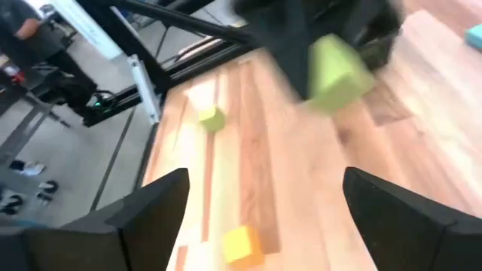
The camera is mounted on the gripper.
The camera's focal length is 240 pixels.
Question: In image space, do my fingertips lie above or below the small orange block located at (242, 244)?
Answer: above

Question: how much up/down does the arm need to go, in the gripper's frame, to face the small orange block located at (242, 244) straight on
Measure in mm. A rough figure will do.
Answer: 125 mm down

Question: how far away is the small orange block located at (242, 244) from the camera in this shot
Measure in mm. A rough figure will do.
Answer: 237 mm

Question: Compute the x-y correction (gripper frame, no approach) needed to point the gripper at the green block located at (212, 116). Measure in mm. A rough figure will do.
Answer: 63 mm left, 49 mm down

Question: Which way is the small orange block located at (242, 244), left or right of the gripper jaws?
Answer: left

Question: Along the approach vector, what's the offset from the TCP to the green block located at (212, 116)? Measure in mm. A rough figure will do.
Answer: 281 mm

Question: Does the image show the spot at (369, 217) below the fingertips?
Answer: yes

